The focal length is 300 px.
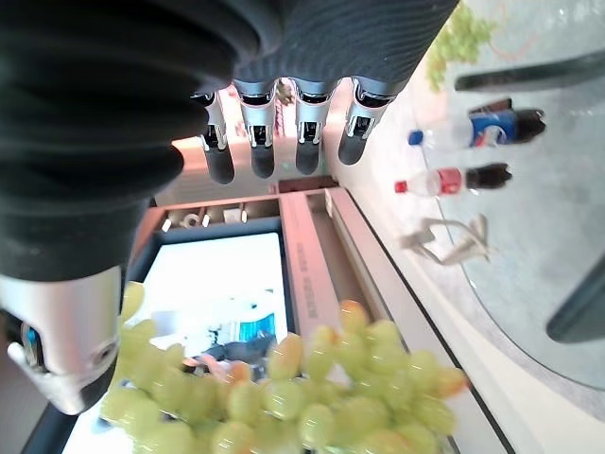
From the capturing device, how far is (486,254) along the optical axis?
69.5cm

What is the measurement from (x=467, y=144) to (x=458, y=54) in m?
0.311

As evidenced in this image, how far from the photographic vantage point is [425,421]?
15.5 centimetres

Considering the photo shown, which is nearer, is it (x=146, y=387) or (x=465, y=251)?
(x=146, y=387)

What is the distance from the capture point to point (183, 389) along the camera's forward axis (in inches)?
7.11

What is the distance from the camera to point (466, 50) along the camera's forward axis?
0.655m

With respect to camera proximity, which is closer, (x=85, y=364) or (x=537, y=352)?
(x=85, y=364)

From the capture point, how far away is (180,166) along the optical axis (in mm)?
65

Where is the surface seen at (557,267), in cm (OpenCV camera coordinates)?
(48.5, 4.6, 54.0)

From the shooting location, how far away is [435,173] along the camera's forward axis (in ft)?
1.974

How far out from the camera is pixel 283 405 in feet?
0.539

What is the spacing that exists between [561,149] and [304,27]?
2.092ft

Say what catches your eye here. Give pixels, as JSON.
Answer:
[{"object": "red-capped bottle", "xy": [453, 179]}, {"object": "grapes", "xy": [312, 402]}]

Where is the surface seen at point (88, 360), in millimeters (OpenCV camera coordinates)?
(-49, 29, 73)

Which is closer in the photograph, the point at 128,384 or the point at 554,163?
the point at 128,384

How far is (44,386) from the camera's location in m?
0.080

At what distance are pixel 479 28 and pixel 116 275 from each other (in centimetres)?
81.4

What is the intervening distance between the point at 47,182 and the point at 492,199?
0.786 metres
